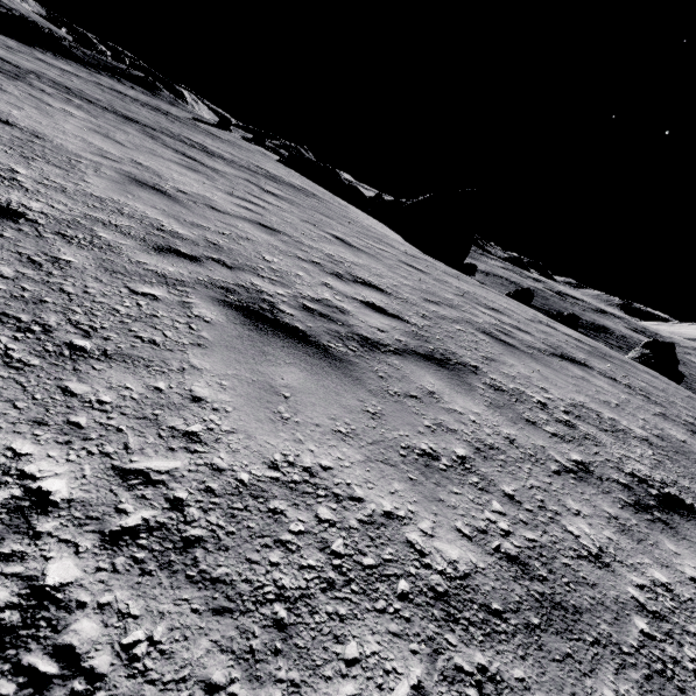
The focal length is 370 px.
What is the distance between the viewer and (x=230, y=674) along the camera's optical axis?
3.14ft

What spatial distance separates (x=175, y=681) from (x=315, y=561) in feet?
1.73

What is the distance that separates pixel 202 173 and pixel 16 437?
9308 millimetres

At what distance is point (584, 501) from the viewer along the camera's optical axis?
8.12 feet

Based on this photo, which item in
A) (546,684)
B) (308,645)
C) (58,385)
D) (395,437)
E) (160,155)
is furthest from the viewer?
(160,155)

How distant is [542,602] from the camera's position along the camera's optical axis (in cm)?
158

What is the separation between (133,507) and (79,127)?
31.1ft

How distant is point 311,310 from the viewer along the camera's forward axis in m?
3.65

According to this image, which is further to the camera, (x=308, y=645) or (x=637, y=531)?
(x=637, y=531)

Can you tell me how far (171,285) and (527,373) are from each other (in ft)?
13.6

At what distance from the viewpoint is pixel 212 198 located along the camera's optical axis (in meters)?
6.73

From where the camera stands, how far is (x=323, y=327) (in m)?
3.39

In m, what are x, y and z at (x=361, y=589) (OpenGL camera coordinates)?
(0.05, -0.85, -1.31)

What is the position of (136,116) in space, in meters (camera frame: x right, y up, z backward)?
(-9.19, 10.10, -16.40)

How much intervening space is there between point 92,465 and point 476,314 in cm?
664

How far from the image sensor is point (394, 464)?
202 cm

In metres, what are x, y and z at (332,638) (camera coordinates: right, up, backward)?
(-0.05, -0.89, -1.13)

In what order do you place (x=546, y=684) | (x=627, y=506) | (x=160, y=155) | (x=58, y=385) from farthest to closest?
(x=160, y=155) > (x=627, y=506) > (x=58, y=385) > (x=546, y=684)

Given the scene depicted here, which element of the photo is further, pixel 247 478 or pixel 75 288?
pixel 75 288

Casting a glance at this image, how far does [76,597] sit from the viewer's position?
3.19 ft

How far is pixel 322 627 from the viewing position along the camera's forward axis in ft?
3.76

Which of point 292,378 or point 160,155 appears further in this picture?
point 160,155

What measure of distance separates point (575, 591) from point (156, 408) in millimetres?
2098
